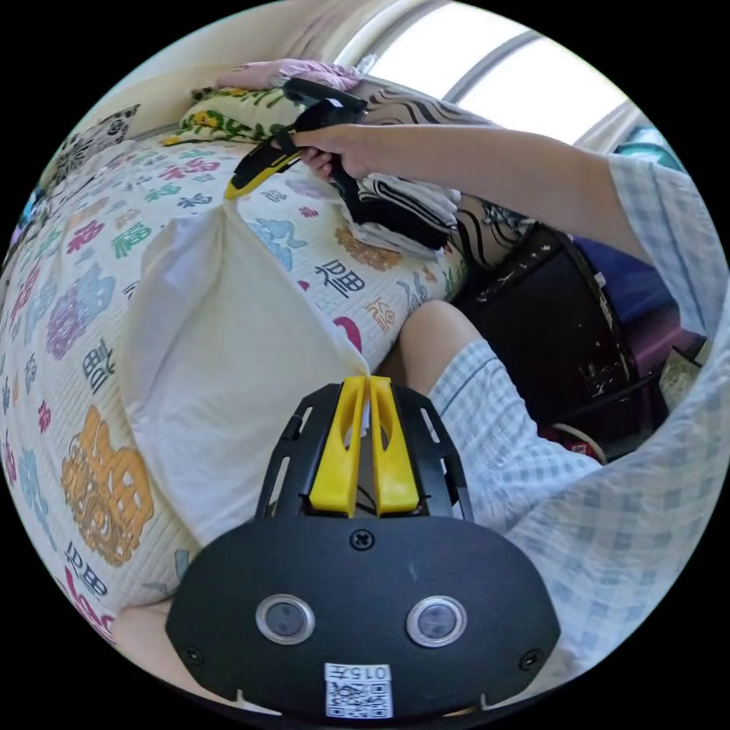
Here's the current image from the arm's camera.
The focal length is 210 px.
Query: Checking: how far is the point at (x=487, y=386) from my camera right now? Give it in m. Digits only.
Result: 0.291
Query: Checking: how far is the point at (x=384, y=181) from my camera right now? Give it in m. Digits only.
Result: 0.353
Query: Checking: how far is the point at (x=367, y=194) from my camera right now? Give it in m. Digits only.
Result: 0.391
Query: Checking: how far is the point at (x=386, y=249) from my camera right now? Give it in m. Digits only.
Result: 0.513
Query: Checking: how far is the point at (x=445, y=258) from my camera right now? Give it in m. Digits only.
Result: 0.675
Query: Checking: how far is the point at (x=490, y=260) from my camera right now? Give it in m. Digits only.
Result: 0.737
